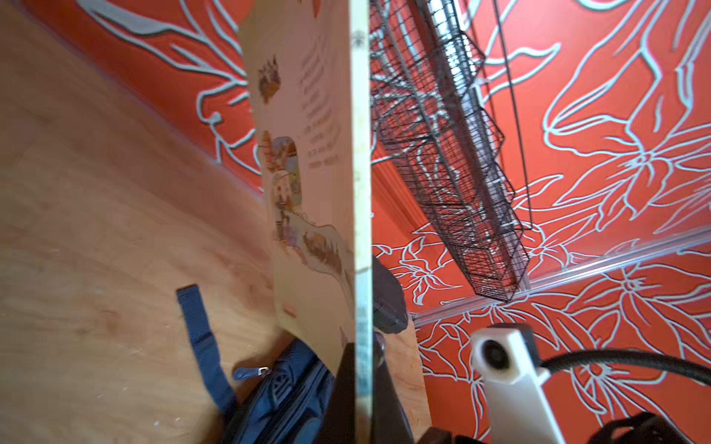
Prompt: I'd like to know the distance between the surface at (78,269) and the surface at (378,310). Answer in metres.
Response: About 0.488 m

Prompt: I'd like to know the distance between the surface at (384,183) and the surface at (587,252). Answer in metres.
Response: About 0.679 m

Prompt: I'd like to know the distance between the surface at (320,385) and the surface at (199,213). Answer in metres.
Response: About 0.291 m

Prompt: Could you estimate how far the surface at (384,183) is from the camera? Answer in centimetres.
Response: About 50.9 cm

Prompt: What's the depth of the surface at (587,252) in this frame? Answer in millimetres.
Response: About 733 mm

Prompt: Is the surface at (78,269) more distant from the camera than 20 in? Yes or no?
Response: No

